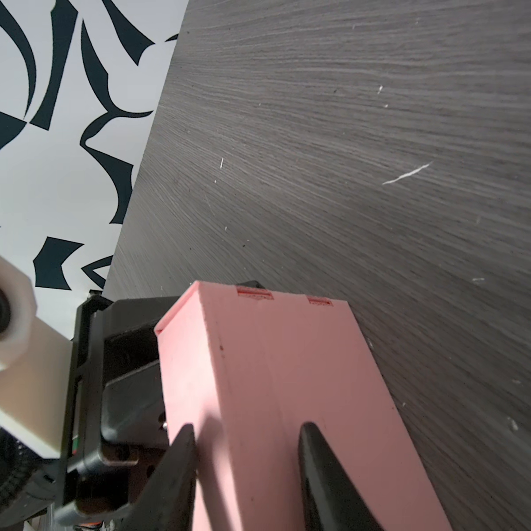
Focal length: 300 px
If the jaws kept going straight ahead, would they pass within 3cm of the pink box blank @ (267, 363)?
Yes.
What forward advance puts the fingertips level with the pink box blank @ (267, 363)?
18mm ahead.
